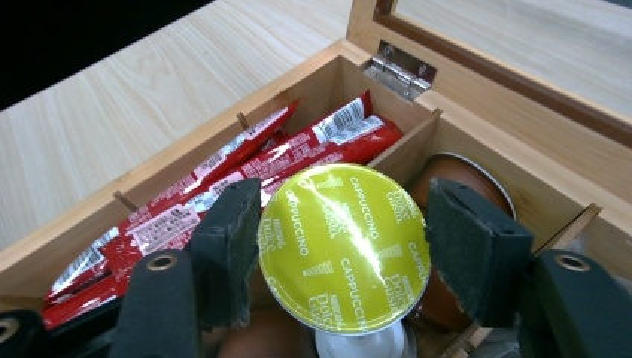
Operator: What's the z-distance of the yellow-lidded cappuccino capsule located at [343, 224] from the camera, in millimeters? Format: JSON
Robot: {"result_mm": 86}
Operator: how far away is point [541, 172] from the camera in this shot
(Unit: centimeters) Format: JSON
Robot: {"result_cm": 12.7}
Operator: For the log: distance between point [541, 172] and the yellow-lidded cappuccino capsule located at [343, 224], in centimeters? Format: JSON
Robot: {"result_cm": 9.2}
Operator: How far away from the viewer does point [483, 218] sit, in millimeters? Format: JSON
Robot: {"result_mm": 70}
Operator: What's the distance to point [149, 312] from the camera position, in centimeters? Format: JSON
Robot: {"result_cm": 4.9}
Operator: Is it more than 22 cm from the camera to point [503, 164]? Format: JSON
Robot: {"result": false}
